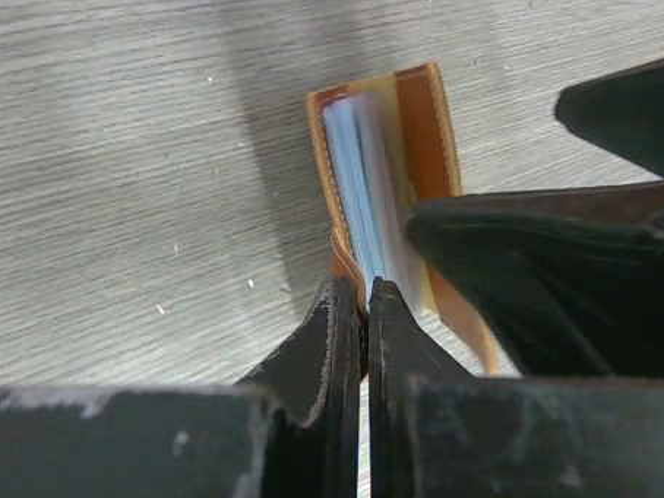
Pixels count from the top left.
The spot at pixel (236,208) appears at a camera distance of 22.0 cm.
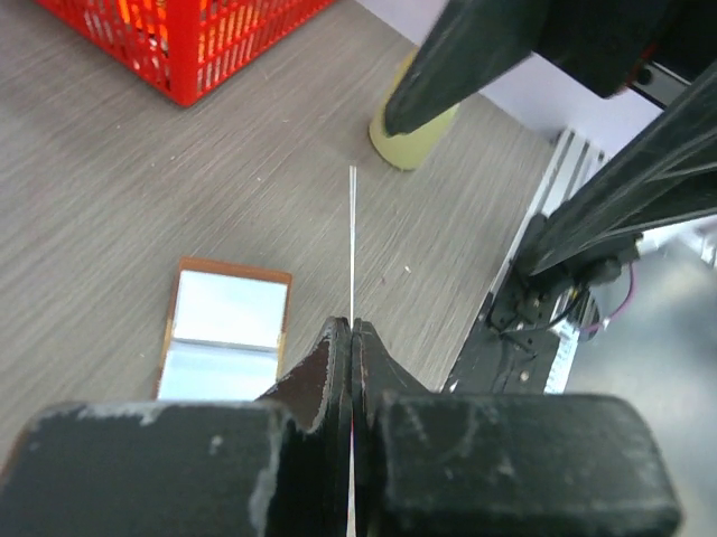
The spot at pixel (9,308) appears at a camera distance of 35.6 cm.
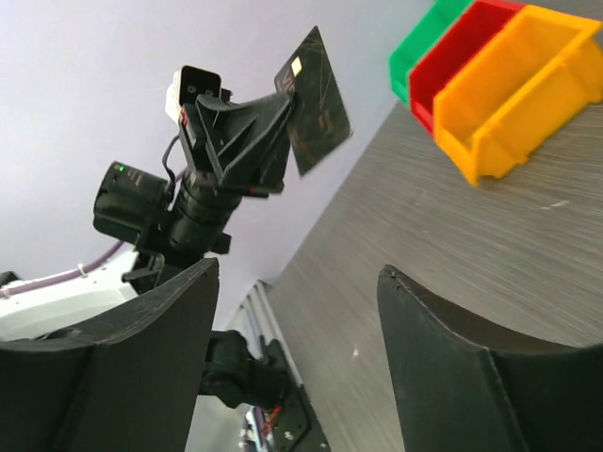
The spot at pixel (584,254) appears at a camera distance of 32.1 cm.
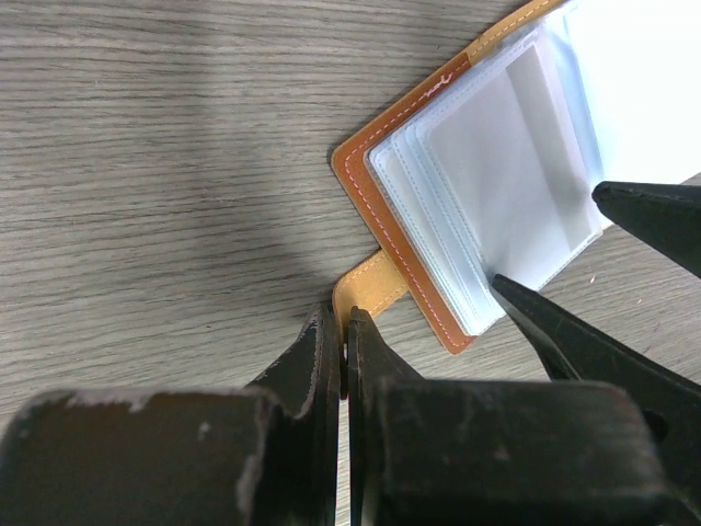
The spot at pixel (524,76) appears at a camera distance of 14.7 cm.
